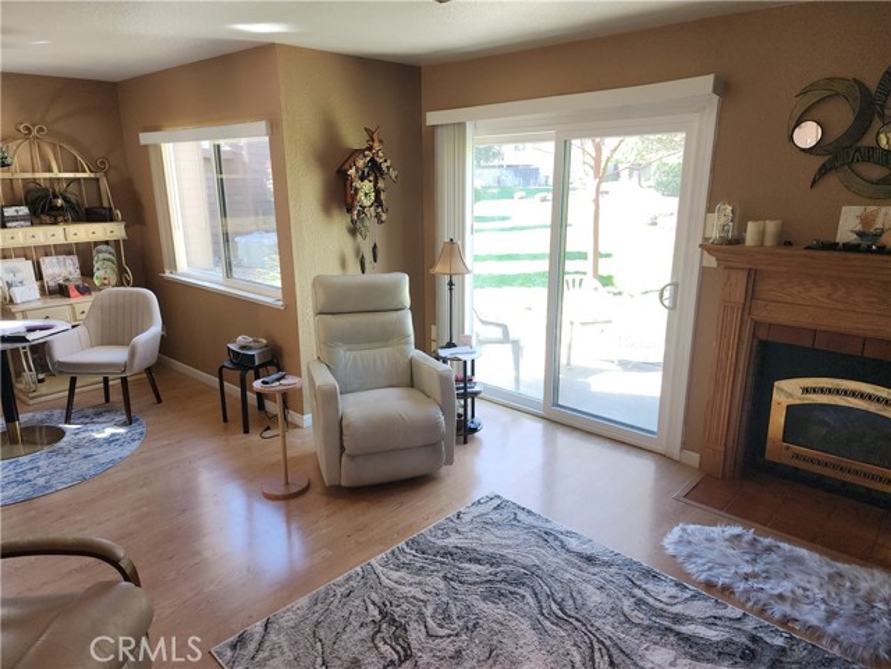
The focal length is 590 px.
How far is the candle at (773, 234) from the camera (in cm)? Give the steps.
Edges: (773, 220), (771, 246)
Physical size ≈ 13.5 cm
Size in the image = √((773 - 771)² + (246 - 220)²) = 26 px
Depth = focal length × physical size / size in the image = 590 × 13.5 / 26 = 306.3 cm
